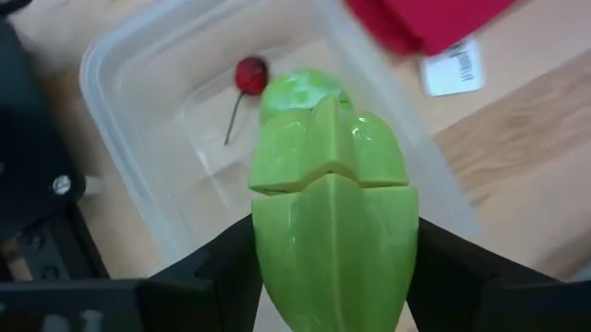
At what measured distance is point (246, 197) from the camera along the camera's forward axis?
0.182 meters

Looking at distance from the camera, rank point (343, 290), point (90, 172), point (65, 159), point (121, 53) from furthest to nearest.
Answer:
point (90, 172)
point (65, 159)
point (121, 53)
point (343, 290)

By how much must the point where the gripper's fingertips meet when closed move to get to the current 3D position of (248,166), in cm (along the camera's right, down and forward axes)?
(-4.1, -2.1, 7.4)

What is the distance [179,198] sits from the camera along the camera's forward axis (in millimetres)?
183

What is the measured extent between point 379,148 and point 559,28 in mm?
177

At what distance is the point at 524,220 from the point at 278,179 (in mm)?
163

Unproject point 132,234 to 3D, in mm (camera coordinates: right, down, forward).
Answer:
(-103, 41, 184)

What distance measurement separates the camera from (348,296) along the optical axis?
7.3 cm

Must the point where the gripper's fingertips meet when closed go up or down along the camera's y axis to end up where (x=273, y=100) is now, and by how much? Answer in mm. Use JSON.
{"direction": "up", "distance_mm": 51}

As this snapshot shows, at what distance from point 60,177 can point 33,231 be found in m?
0.033

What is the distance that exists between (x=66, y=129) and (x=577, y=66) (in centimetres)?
32.0

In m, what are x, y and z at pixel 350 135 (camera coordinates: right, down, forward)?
(0.016, -0.010, 0.092)

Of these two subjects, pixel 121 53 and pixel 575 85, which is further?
pixel 575 85

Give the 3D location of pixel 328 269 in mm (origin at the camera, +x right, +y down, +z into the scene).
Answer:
(7, 25, 73)

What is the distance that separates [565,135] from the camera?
17.5 centimetres

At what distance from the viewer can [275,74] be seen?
0.188 metres

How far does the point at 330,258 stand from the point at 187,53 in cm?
17.2

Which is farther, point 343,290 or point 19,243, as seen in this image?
point 19,243

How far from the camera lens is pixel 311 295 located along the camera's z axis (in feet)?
0.249

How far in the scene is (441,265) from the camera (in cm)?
7.1

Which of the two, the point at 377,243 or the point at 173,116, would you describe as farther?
the point at 173,116

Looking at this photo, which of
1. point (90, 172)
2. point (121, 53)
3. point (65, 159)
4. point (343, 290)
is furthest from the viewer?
point (90, 172)

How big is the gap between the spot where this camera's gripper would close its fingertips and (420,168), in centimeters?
9.5

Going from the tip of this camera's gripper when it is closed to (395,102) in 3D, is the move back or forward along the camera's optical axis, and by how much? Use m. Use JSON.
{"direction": "forward", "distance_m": 0.072}

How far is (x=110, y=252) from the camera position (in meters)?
0.184

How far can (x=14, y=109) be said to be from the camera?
0.558ft

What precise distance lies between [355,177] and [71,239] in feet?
0.565
